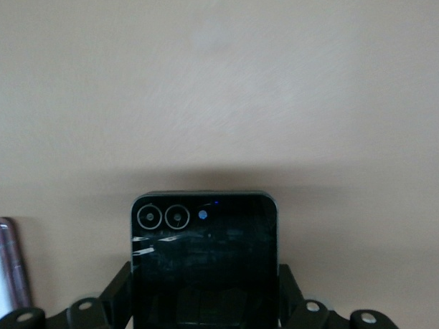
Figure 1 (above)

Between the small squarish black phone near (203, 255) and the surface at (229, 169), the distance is 66 mm.
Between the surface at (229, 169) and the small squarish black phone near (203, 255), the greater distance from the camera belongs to the surface at (229, 169).
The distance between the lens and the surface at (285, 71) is 175 mm.
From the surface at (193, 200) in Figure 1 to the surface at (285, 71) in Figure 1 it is 102 mm.
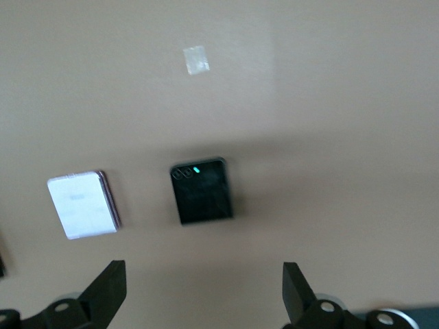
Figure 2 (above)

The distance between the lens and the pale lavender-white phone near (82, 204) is 351 mm.
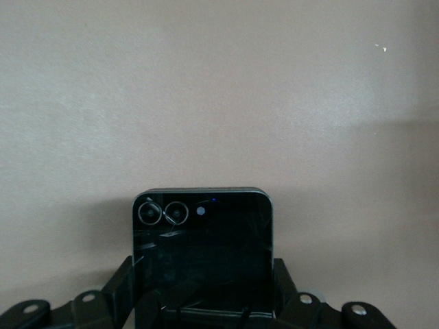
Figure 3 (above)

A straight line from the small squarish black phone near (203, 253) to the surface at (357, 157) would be 157 mm long.
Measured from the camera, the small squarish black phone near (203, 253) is 130 mm away.
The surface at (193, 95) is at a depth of 180 mm.
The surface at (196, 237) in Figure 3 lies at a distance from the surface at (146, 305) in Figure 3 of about 42 mm.
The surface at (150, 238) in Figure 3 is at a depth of 130 mm.
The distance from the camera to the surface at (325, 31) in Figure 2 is 304 mm.
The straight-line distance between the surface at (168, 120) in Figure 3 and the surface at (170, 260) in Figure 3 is 90 mm.
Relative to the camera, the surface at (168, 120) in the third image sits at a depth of 175 mm.
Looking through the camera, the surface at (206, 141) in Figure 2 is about 340 mm away.
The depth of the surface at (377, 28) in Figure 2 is 301 mm.
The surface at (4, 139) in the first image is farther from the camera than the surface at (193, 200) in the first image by 53 mm.
